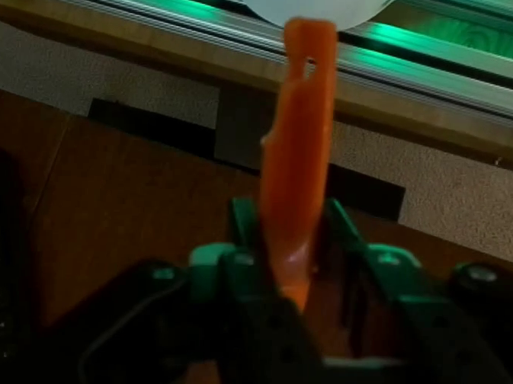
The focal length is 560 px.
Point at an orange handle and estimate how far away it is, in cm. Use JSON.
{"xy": [298, 139], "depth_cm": 15.3}
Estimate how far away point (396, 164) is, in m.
1.130
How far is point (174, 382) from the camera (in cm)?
12.3
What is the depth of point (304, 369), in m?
0.085
